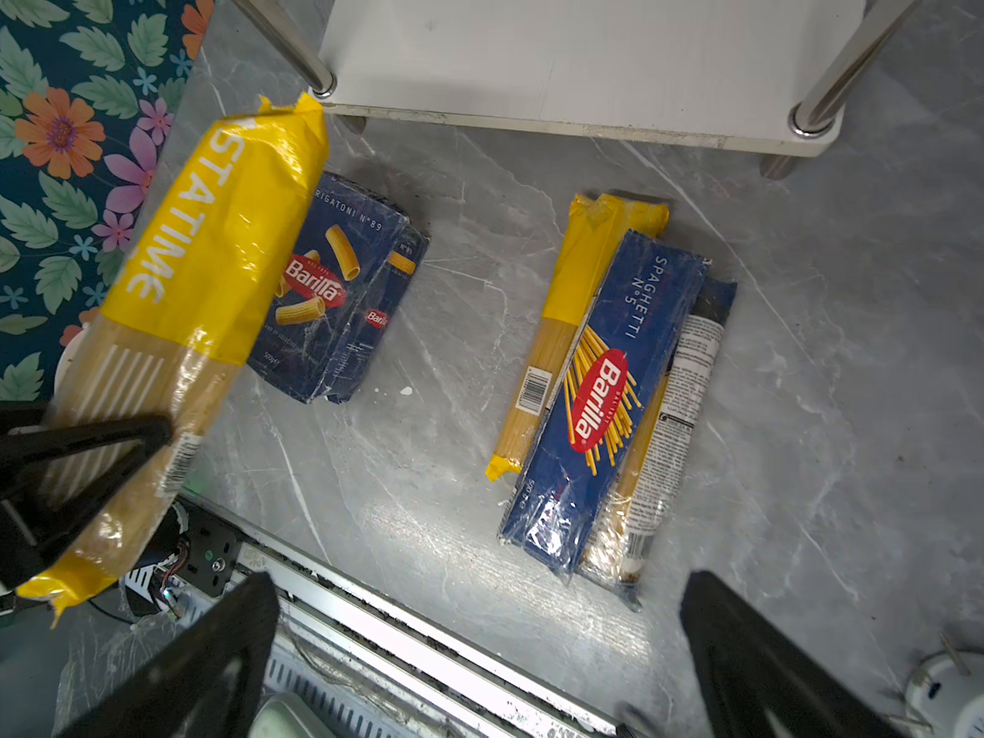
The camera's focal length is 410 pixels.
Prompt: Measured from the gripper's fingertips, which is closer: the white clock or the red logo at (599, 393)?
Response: red logo

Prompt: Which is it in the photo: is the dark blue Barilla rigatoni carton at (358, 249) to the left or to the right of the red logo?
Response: left

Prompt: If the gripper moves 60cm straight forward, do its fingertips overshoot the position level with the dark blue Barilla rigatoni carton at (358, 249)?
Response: yep

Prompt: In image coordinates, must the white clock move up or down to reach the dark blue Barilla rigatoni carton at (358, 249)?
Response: up

